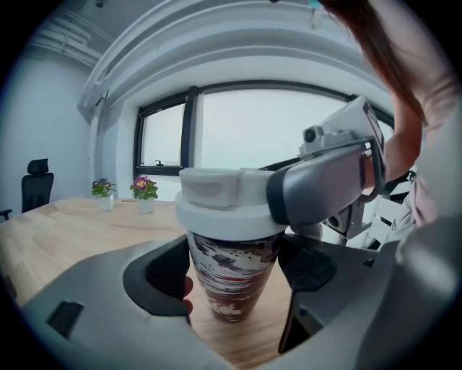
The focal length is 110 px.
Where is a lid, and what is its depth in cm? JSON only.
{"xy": [221, 204], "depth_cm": 8.1}
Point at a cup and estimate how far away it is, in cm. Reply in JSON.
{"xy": [233, 272], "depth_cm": 8.9}
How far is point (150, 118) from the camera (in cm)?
112.1
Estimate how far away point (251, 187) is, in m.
0.080
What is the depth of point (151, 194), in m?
0.377
